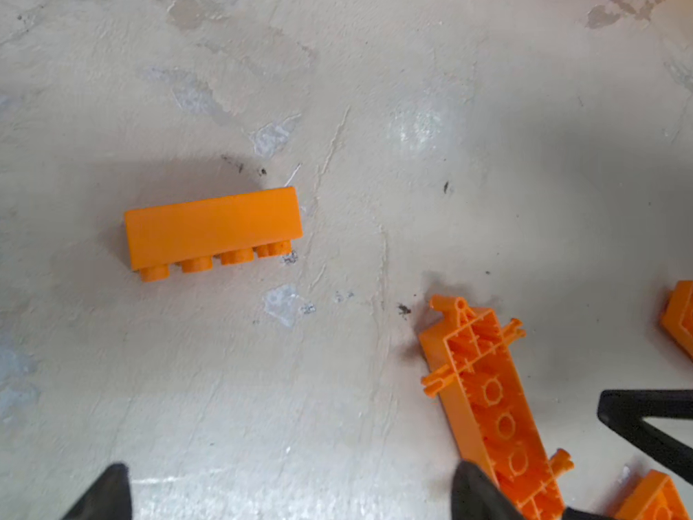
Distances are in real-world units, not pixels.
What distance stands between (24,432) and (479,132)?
0.246 meters

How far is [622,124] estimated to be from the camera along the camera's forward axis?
0.314 metres

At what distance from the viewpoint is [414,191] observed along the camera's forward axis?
0.238 meters

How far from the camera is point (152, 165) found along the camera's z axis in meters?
0.180

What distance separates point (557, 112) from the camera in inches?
11.32

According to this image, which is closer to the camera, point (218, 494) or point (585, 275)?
point (218, 494)

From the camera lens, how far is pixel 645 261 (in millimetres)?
314

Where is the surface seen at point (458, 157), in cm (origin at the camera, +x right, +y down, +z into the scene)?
(5.8, -5.3, 25.2)

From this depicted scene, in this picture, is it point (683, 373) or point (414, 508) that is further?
point (683, 373)

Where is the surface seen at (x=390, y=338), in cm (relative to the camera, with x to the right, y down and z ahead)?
(1.9, 3.4, 22.7)

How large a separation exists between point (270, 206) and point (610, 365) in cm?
23.1

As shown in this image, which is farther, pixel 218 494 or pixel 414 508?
pixel 414 508

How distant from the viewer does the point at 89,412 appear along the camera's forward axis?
16.7 cm

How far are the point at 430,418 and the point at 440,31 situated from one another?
189mm

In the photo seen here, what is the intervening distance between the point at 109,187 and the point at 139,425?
8.7cm

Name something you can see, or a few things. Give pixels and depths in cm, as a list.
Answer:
- orange brick (213, 232): 16.0 cm
- plate (490, 411): 22.5 cm

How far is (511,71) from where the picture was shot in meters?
0.273

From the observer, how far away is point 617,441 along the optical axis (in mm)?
291
